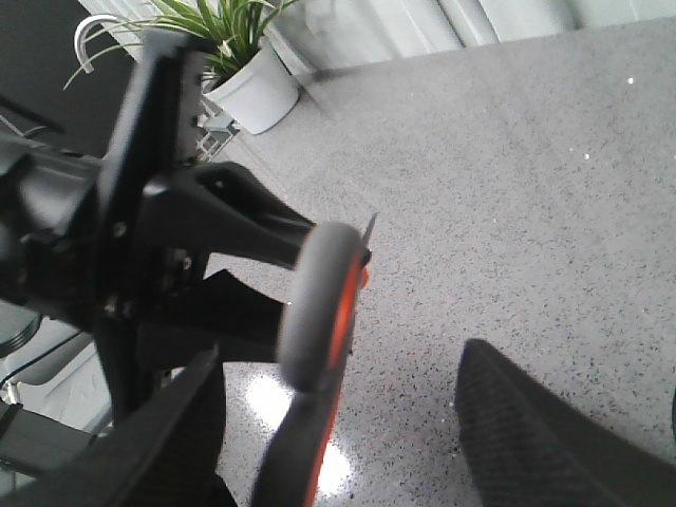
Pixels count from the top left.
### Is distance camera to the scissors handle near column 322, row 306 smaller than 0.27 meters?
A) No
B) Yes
B) Yes

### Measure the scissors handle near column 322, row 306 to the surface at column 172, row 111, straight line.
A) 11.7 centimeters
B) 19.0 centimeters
A) 11.7 centimeters

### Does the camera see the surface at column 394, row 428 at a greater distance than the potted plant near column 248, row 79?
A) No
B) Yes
A) No

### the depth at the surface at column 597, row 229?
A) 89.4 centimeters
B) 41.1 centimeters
B) 41.1 centimeters

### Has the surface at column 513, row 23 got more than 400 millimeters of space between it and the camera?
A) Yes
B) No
A) Yes

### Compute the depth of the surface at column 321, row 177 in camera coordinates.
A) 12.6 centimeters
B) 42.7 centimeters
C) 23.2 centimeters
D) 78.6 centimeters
D) 78.6 centimeters

